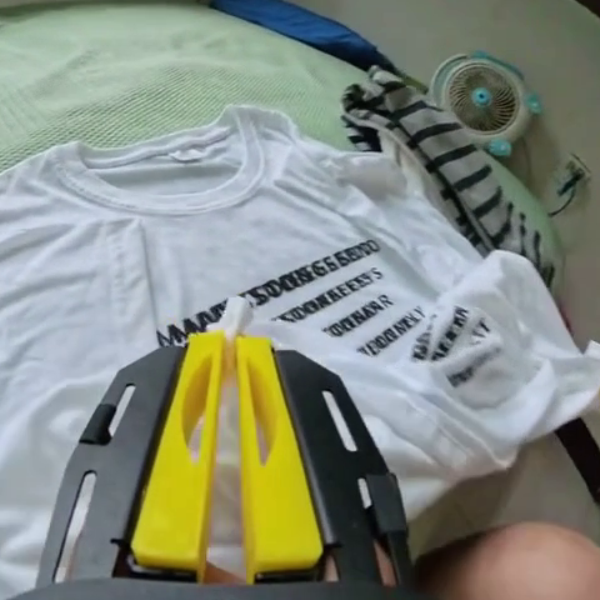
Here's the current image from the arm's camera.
Estimate the camera's range to the surface at column 320, row 290.
=> Close to 10.5 inches.
Which has the lower depth value, the surface at column 406, row 350 or the surface at column 164, row 561?
=> The surface at column 164, row 561 is closer.
depth from camera for the surface at column 96, row 130
=> The camera is 11.4 inches from the surface at column 96, row 130.
Tell me if the surface at column 215, row 63 is nearer to the camera than 10 inches. (Y/N)
=> N
Pick the nearer of the surface at column 300, row 560 and the surface at column 295, row 270.
=> Closer: the surface at column 300, row 560
How much distance lies between the surface at column 300, row 560 and the surface at column 164, row 561, point to point?
=> 1.0 inches or so.
